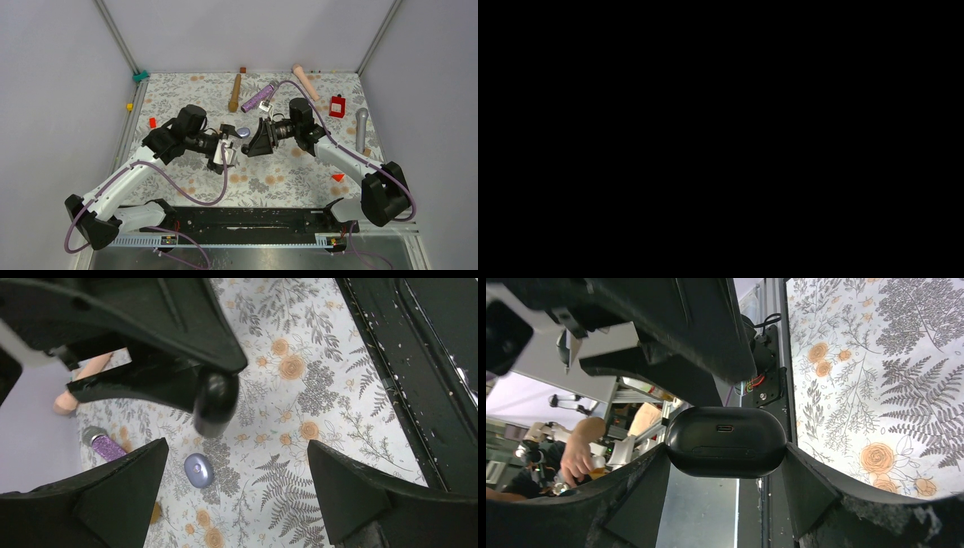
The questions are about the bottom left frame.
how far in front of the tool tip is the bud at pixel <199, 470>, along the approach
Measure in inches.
approximately 4.6 in
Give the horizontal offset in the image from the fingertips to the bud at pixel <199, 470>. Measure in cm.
left: 7.1 cm
